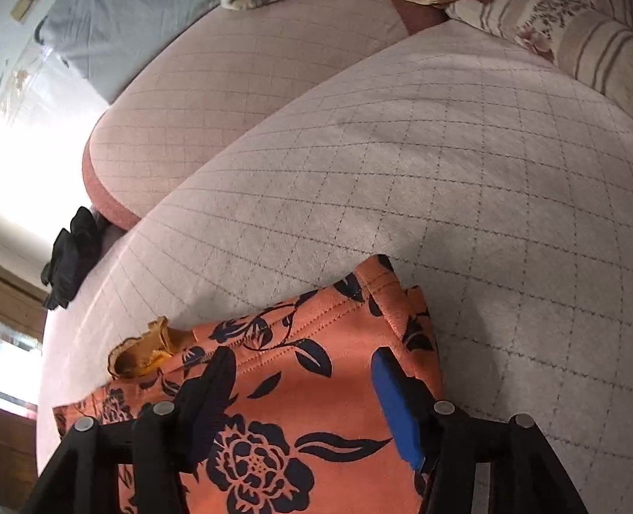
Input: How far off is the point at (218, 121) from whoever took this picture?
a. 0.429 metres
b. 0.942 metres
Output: a. 0.429 metres
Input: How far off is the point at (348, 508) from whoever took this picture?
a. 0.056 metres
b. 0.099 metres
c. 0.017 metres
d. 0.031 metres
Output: b. 0.099 metres
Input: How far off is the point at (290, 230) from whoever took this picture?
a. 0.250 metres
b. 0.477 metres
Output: a. 0.250 metres
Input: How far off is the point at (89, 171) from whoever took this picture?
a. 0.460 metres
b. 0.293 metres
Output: a. 0.460 metres
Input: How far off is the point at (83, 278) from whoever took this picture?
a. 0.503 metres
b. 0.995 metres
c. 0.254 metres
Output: a. 0.503 metres
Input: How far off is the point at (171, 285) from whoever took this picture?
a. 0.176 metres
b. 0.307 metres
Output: b. 0.307 metres
